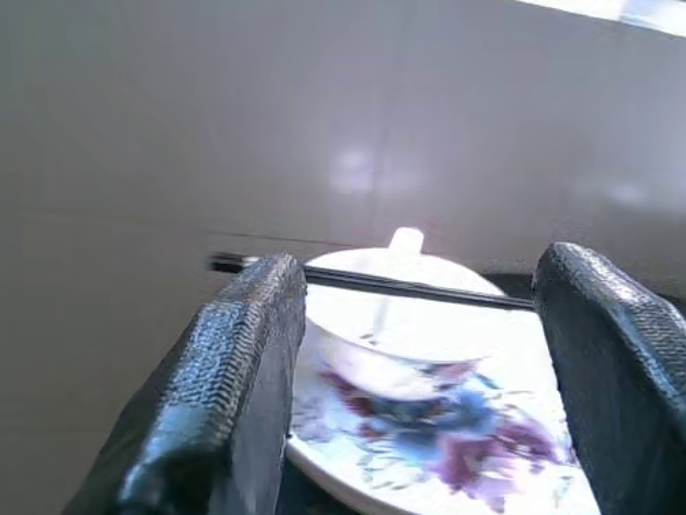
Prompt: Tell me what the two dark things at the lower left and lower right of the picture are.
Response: black gripper fingers

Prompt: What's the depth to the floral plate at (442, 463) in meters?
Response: 0.27 m

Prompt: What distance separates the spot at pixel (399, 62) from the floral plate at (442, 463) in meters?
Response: 0.32 m

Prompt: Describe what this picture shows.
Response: Two black gripper fingers are on either side of a white floral cup and plate, with a thin dark stick lying across the cup, near a shiny grey surface.

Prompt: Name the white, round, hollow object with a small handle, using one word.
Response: cup

